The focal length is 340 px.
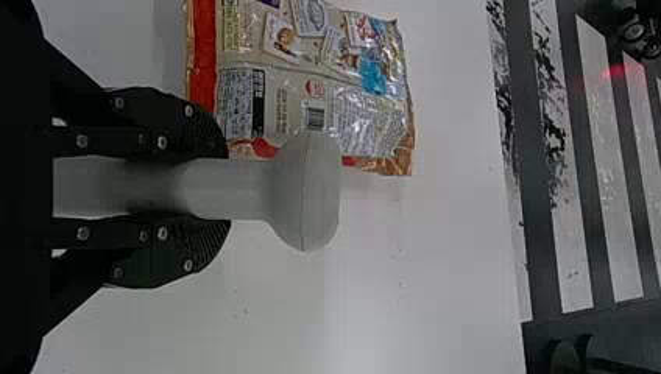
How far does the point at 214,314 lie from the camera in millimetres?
258

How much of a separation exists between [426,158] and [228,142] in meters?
0.246

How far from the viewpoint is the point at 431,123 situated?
0.422m

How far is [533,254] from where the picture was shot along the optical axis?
1873 millimetres

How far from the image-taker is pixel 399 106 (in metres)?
0.312

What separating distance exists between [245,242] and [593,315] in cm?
264.8

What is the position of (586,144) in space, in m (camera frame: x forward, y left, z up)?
(2.477, -1.853, 0.306)

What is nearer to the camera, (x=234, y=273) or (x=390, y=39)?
(x=234, y=273)

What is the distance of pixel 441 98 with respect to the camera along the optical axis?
1.443 ft

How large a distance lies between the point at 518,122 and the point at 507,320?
1.856 meters

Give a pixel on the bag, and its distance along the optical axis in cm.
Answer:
(312, 86), 26.3 cm

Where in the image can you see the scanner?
(304, 190)

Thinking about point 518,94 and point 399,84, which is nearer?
point 399,84

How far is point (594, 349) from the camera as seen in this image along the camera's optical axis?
205.5cm

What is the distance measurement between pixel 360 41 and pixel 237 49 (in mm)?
113

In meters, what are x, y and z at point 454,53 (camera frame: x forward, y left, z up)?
(0.468, -0.165, 0.183)

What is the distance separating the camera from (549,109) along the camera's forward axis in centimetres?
223.3

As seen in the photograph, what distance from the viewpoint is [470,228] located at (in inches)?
16.95

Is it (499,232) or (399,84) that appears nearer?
(399,84)
